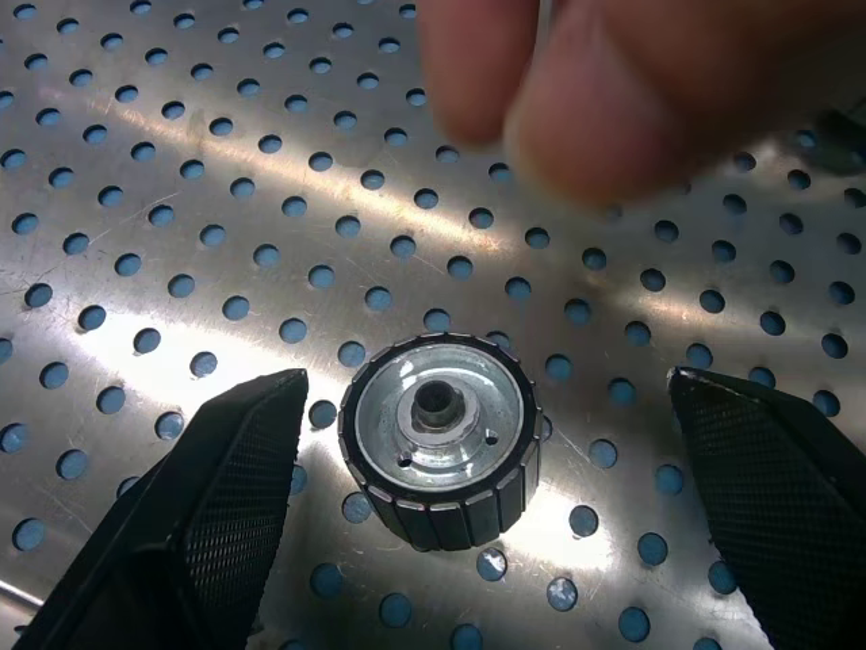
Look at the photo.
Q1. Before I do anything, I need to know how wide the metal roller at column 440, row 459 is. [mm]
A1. Somewhere near 35 millimeters.

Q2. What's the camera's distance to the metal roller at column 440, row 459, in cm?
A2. Somewhere near 9.2 centimeters.

